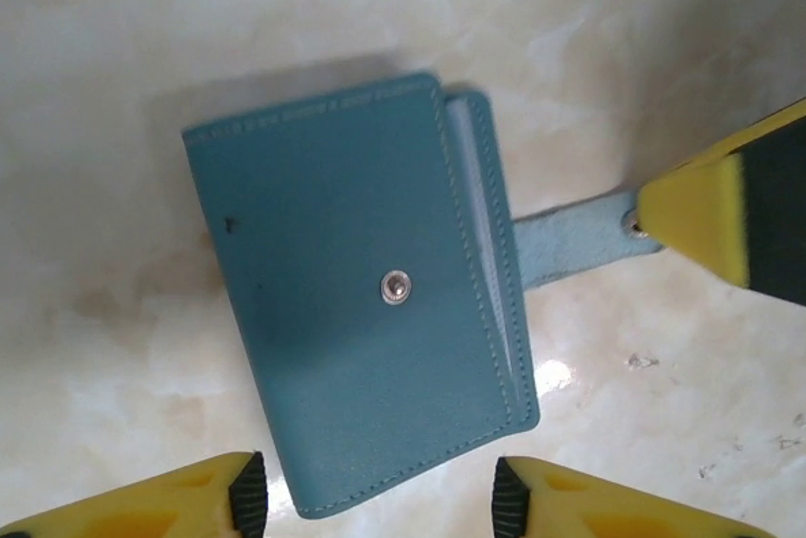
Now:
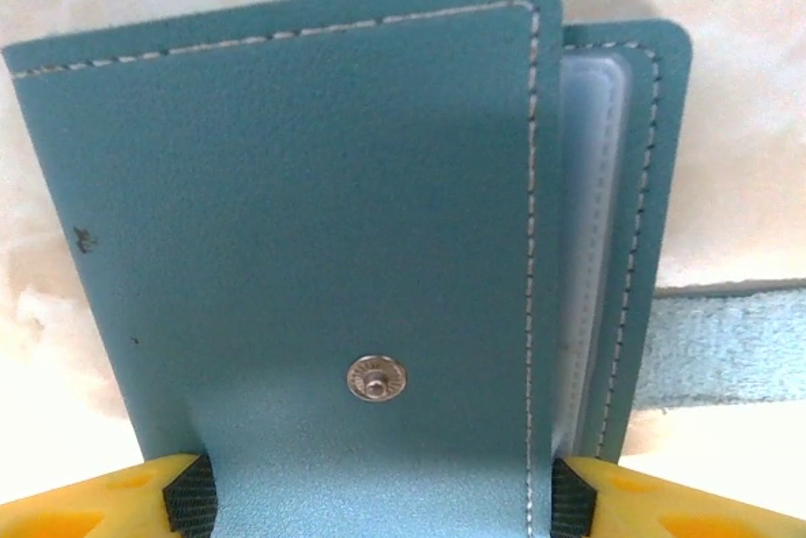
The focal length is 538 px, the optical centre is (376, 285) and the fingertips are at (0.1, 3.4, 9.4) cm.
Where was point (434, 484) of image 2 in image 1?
[438, 350]
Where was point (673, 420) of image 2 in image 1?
[544, 292]
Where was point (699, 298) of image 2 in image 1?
[533, 220]
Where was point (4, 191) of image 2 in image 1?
[136, 228]
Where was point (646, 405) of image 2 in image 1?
[528, 285]
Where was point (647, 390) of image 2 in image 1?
[526, 277]
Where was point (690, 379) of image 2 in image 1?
[544, 265]
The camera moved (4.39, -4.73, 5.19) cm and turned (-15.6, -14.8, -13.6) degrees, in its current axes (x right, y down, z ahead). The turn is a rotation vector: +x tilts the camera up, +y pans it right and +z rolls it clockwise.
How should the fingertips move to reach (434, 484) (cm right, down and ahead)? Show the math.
In image 1: (438, 350)
Lens distortion: small
With the camera's turn undone = (438, 350) rotated by (15.6, 14.8, 13.6) degrees = (585, 234)
Disparity in y = 234 - 484 = -250 px
Pixels from centre = 234 - 285 = -51 px
Depth = (focal length × move down - pixels from centre × move ahead) / disparity = (538 × (-4.73) - (-51) × 5.19) / (-250) = (-2544.74 - (-264.69)) / (-250) = -2280.05 / (-250) = 9.1 cm
Right of the camera = (x - centre x) × depth / focal length = (434 - 376) × 9.1 / 538 = 1.0 cm
Down from the camera = (y - centre y) × depth / focal length = (484 - 285) × 9.1 / 538 = 3.4 cm
Offset = (right, down, depth) - fingertips = (1.0, 3.4, 9.1) - (0.1, 3.4, 9.4) = (0.9, 0.0, -0.3) cm
If I closed now, would that point be between the fingertips? yes
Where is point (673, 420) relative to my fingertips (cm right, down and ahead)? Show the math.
In image 1: (544, 292)
Lens distortion: small
With the camera's turn undone = (544, 292) rotated by (15.6, 14.8, 13.6) degrees = (731, 199)
Disparity in y = 199 - 420 = -221 px
Pixels from centre = 199 - 285 = -86 px
Depth = (focal length × move down - pixels from centre × move ahead) / disparity = (538 × (-4.73) - (-86) × 5.19) / (-221) = (-2544.74 - (-446.34)) / (-221) = -2098.4 / (-221) = 9.5 cm
Right of the camera = (x - centre x) × depth / focal length = (673 - 376) × 9.5 / 538 = 5.2 cm
Down from the camera = (y - centre y) × depth / focal length = (420 - 285) × 9.5 / 538 = 2.4 cm
Offset = (right, down, depth) - fingertips = (5.2, 2.4, 9.5) - (0.1, 3.4, 9.4) = (5.1, -1.0, 0.1) cm
If I closed now, would that point be between the fingertips? no
